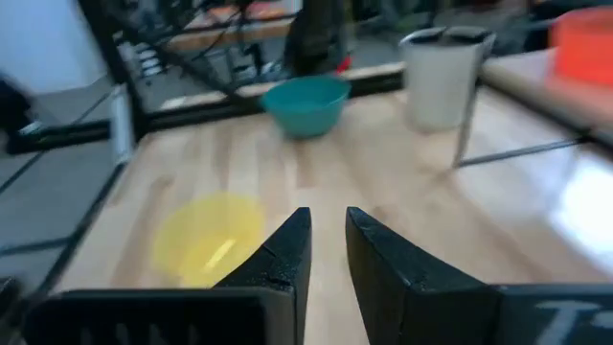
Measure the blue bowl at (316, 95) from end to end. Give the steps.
Real size ≈ 12.5 cm
Opposite edges: (272, 113), (346, 99)
Size in the image = √((346 − 272)² + (113 − 99)²) = 75 px
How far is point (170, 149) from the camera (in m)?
0.589
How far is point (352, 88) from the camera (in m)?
0.690
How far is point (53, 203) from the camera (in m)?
1.978
